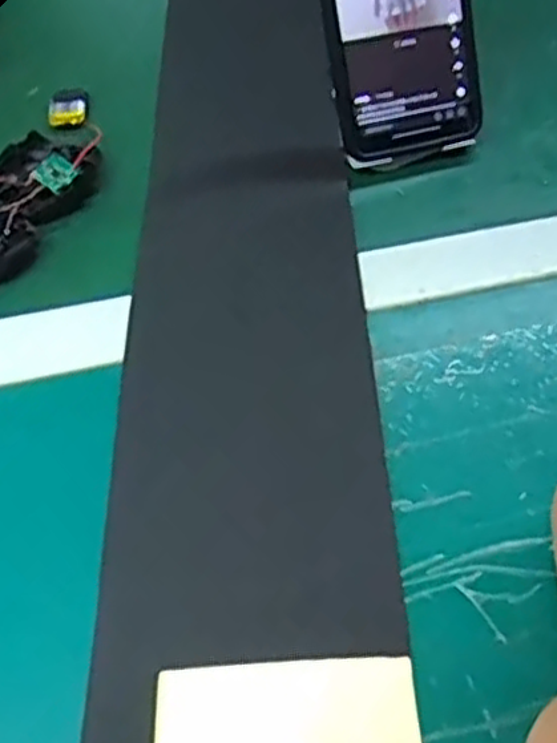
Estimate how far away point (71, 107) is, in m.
0.512
